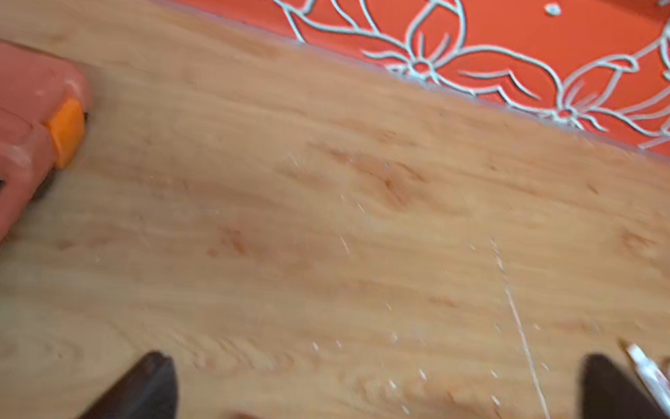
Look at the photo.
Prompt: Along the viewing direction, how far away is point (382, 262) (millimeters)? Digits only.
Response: 418

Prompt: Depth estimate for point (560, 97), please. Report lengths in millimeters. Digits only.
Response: 607

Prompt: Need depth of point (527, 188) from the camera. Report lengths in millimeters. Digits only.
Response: 527

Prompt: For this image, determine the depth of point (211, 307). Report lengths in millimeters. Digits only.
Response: 356

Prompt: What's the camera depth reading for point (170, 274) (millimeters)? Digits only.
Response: 359

